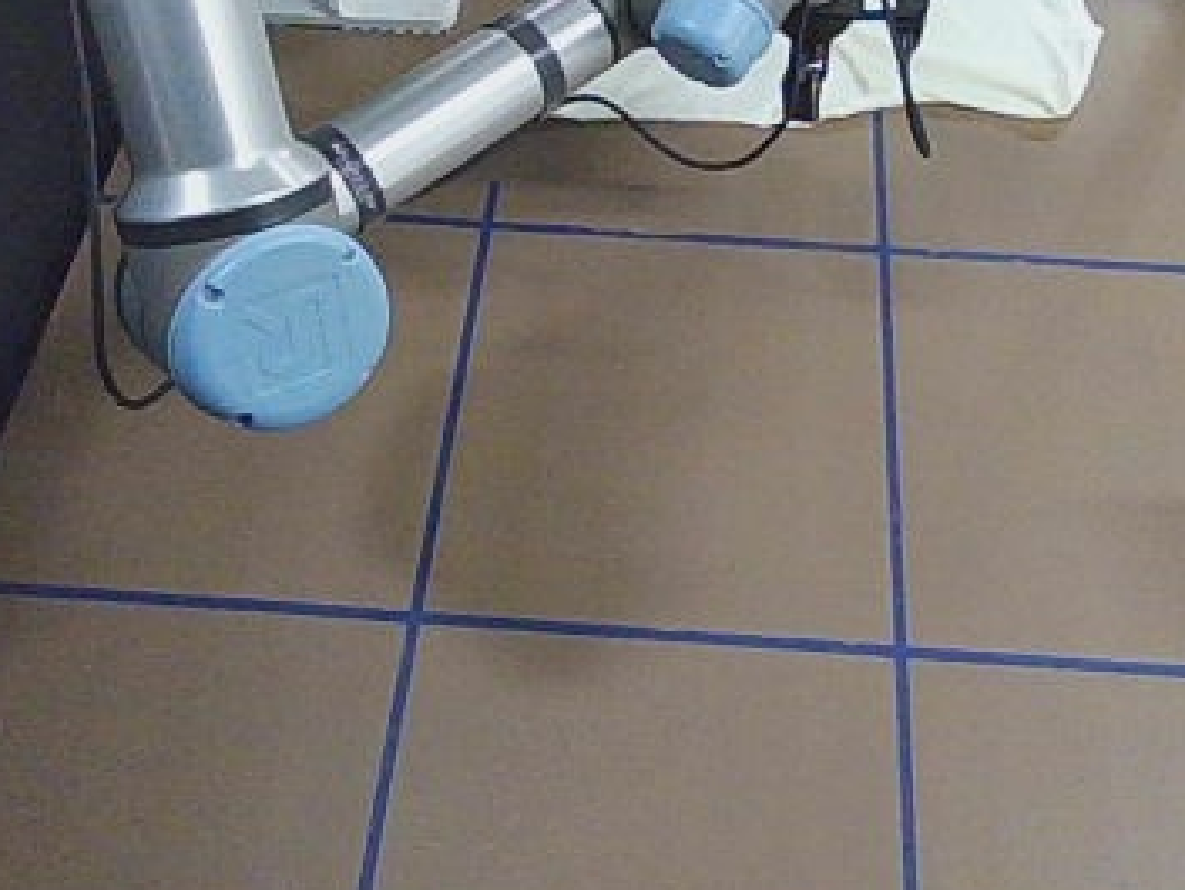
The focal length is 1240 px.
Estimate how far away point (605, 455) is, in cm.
110.6
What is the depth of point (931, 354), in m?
1.169
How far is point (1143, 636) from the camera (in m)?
1.013
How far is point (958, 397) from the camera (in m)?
1.138
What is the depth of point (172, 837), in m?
0.925
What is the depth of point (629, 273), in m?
1.216
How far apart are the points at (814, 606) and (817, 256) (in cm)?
35.7
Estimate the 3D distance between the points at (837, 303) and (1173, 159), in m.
0.413
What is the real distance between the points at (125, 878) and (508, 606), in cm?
33.6
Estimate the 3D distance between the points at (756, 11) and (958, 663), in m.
0.546
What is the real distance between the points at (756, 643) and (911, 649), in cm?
12.5
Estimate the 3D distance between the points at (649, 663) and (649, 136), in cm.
55.5
